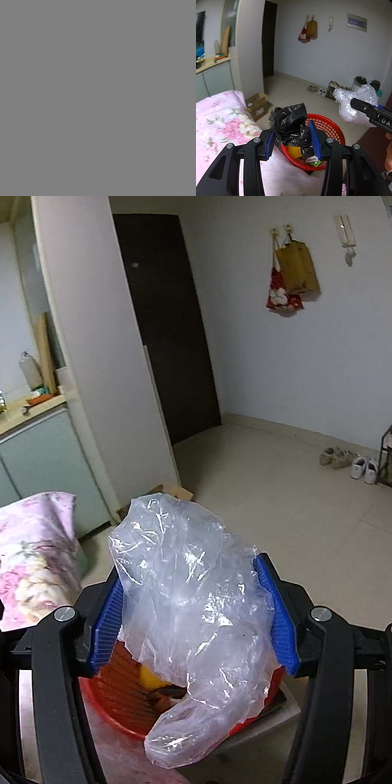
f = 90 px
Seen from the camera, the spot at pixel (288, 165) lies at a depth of 0.169m.
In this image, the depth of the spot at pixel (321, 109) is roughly 1.377m.
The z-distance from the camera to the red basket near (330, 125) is 0.312m.
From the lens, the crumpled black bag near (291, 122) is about 0.106m away.
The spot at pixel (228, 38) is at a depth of 0.711m.
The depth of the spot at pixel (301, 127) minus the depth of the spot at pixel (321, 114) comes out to -1.200m.
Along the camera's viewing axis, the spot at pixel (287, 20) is 1.551m out.
